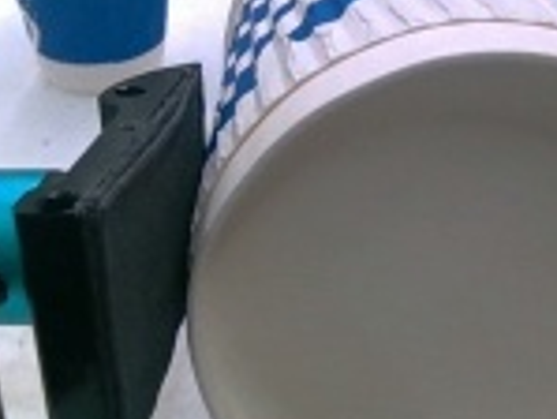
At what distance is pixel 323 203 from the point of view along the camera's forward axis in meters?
0.073

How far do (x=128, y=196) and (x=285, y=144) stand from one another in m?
0.016

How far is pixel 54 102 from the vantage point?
37.6 centimetres

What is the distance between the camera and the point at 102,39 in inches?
14.14

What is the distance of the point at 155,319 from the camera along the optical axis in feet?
0.277

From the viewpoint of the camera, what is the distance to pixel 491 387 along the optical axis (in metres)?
0.080

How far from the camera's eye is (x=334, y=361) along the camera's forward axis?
8.0 cm

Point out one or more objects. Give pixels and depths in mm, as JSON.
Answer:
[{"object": "cup", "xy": [484, 286], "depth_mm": 75}]

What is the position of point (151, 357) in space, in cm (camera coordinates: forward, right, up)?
(8.4, -1.2, -1.4)

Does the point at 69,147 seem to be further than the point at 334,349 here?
Yes

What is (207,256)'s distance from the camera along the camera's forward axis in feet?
0.253

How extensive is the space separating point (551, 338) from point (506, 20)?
31 mm

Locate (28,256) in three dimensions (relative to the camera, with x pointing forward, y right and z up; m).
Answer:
(0.076, -0.022, -0.004)

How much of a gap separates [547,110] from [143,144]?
0.040m

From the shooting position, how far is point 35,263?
7.6 cm

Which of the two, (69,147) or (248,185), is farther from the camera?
(69,147)

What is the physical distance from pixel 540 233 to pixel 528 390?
0.057 feet
